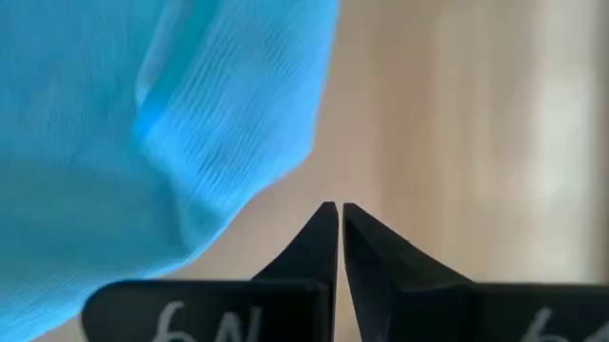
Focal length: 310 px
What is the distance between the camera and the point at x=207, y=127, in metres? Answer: 0.150 m
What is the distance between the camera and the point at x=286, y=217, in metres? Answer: 0.174 m
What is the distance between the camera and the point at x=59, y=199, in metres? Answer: 0.136 m
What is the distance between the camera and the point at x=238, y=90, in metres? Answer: 0.153 m
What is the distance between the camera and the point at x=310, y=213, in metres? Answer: 0.179 m
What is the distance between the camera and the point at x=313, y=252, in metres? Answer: 0.070 m
